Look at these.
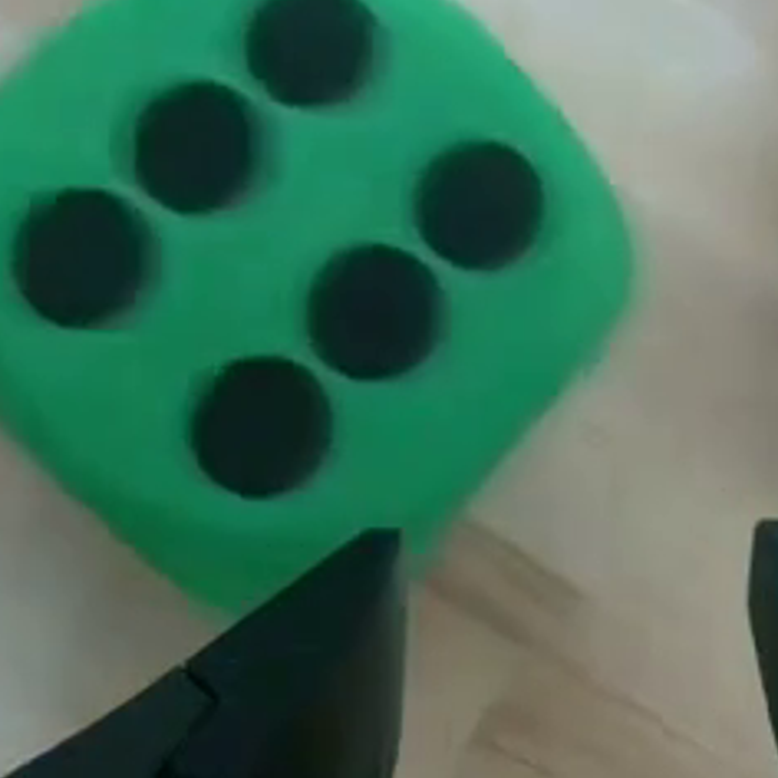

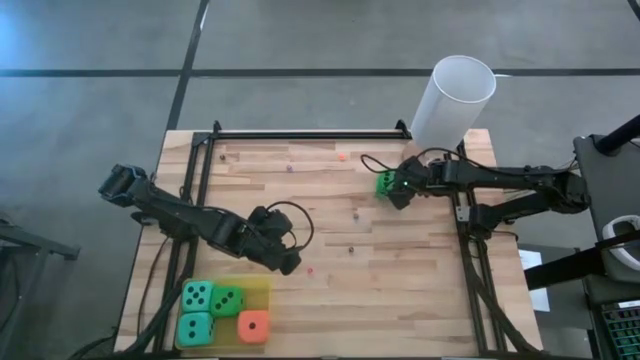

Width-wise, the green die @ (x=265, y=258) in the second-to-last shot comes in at 0.074 m.
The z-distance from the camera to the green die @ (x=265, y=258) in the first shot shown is 0.128 m.
